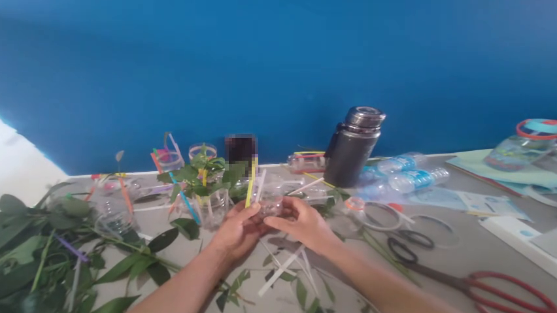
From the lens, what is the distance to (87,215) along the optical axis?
0.36 metres

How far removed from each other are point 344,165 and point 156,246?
457 millimetres

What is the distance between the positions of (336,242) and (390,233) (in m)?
0.17

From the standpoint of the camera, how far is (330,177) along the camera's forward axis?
0.58 m

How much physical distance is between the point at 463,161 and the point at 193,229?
0.82 metres

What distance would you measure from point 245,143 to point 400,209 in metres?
0.42

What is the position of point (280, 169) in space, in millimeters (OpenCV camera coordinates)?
(3, 50, 630)

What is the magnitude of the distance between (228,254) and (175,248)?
0.390ft

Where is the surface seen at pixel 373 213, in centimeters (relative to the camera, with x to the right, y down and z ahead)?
(20.4, 16.4, 49.9)

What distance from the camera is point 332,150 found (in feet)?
1.71

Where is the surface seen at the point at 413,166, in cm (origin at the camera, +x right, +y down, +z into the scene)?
(35.9, 3.3, 62.1)

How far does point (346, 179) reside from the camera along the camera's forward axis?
1.851ft

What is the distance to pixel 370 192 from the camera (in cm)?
53.8

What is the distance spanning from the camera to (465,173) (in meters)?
0.68

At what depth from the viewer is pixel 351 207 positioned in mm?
402

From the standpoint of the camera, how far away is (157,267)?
33.0 cm

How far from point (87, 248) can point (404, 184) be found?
706 mm

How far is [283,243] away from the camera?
0.41 m
